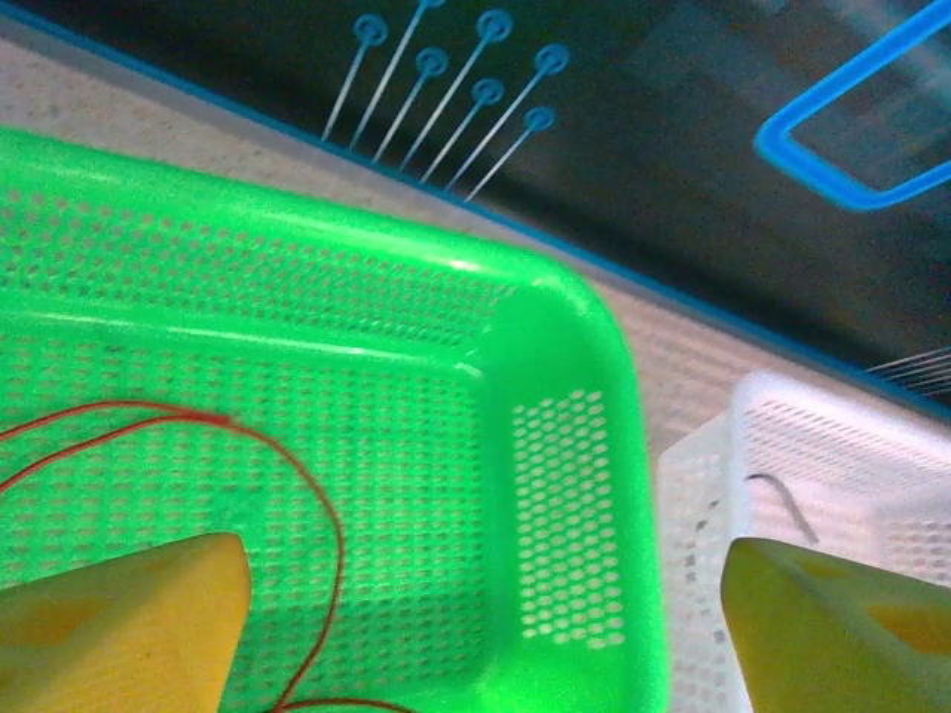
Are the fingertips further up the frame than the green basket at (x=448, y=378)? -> No
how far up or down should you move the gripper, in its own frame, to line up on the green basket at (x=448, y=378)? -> 0.106 meters down
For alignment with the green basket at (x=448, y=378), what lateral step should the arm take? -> 0.023 meters to the left
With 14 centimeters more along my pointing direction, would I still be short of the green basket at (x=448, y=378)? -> Yes
